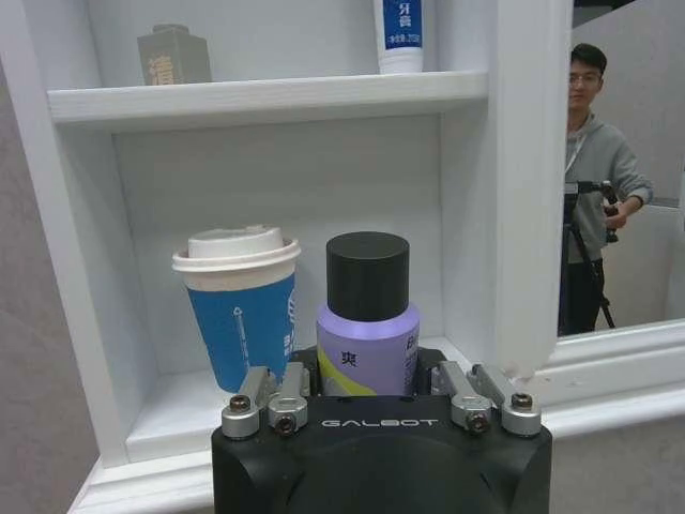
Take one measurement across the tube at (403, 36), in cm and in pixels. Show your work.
Actual size ≈ 3.1 cm
Endpoints: (377, 37), (422, 36)
Size in the image = √((422 − 377)² + (37 − 36)²) = 45 px
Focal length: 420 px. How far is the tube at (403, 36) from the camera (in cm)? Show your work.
Depth = focal length × actual size / size in the image = 420 × 3.1 / 45 = 28.9 cm
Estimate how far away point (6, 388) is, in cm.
34.6
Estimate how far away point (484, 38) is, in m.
0.25
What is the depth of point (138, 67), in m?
0.30
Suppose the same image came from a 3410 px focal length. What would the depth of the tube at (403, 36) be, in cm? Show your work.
Depth = focal length × actual size / size in the image = 3410 × 3.1 / 45 = 234.9 cm
